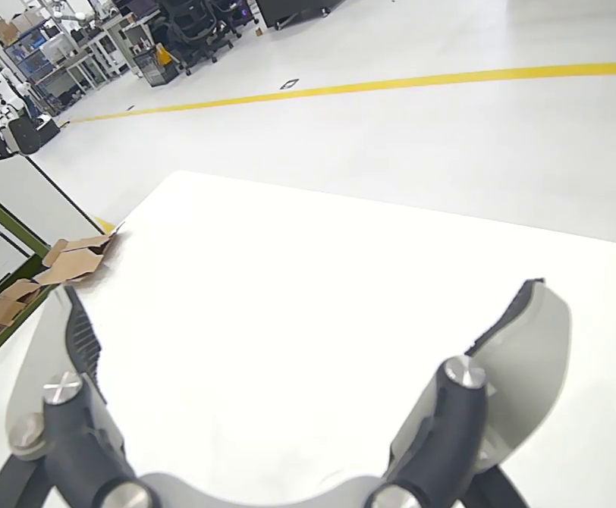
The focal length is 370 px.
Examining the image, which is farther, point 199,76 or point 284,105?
point 199,76

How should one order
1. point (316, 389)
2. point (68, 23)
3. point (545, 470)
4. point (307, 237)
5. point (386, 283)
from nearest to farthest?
point (545, 470) < point (316, 389) < point (386, 283) < point (307, 237) < point (68, 23)

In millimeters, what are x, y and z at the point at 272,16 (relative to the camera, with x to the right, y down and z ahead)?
(-390, -2574, 3789)

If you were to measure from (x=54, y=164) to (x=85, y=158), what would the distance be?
592mm

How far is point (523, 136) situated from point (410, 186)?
447 millimetres

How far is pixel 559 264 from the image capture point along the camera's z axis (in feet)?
1.085

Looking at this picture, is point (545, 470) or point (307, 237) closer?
point (545, 470)

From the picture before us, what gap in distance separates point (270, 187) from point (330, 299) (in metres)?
0.263

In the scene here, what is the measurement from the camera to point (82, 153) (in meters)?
3.404

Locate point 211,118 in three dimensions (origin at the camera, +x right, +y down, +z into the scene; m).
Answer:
(-0.788, -1.098, 2.819)

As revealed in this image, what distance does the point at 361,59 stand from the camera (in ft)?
8.093

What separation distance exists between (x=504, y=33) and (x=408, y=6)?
1192 mm

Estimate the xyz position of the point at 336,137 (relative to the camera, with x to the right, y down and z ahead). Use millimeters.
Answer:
(135, -616, 1889)

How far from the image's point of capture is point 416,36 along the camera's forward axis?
7.783 feet

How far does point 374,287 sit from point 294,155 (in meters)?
1.642

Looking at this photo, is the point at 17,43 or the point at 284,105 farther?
the point at 17,43

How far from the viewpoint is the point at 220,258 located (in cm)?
52.9

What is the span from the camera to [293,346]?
0.385 metres

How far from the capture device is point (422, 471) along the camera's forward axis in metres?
0.062

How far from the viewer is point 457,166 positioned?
1400 mm

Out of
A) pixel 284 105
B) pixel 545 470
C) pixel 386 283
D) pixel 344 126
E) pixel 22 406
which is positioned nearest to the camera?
pixel 22 406

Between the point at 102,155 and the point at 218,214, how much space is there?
3.234m

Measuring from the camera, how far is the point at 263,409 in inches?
13.82
